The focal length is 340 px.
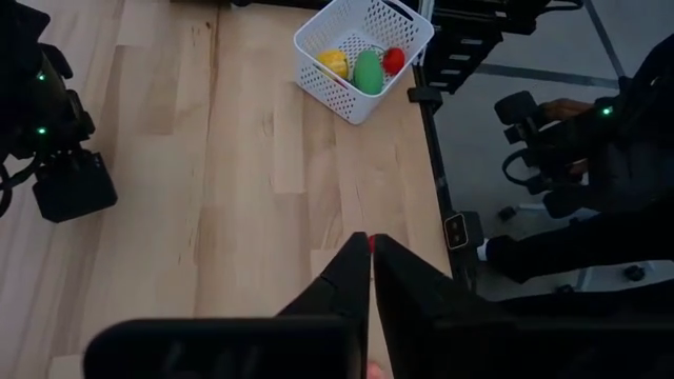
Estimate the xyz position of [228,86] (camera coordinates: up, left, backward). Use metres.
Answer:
(0.161, 0.170, -0.518)

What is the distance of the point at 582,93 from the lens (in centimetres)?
191.8

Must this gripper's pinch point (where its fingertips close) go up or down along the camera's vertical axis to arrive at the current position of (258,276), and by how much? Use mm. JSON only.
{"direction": "down", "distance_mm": 86}

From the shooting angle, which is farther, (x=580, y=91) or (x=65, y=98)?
(x=580, y=91)

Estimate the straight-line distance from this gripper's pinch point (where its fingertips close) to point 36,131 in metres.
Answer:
0.34

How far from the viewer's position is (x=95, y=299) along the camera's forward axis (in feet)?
1.25

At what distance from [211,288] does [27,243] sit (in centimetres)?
21.3

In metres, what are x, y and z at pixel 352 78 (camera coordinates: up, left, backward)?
(0.185, -0.021, -0.551)

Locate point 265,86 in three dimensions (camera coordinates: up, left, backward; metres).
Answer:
(0.165, 0.115, -0.532)

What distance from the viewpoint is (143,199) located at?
433 mm

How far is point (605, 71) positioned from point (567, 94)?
1.336 feet

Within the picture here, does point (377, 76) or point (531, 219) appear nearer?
point (377, 76)

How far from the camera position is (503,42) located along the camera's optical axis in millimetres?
1939

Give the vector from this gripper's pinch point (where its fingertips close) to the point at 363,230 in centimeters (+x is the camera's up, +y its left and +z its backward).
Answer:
(-3.3, -2.4, -36.8)

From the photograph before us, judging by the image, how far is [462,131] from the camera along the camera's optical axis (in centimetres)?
162.5

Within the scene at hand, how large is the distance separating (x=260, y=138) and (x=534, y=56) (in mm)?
2042

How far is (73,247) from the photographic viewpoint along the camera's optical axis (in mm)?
396

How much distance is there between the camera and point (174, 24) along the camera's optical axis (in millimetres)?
546

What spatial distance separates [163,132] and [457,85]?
66.0 cm

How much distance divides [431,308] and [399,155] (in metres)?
0.49

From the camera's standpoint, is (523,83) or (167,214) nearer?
(167,214)

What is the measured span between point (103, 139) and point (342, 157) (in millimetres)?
326

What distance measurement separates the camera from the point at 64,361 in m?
0.35

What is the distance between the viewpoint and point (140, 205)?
429mm

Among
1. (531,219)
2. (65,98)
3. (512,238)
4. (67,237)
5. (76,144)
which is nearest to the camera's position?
(65,98)

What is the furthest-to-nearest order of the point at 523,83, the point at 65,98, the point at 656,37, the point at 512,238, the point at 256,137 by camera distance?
the point at 656,37 > the point at 523,83 > the point at 512,238 > the point at 256,137 > the point at 65,98

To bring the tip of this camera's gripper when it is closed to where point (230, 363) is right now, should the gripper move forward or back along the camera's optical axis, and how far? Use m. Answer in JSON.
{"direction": "back", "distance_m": 0.074}
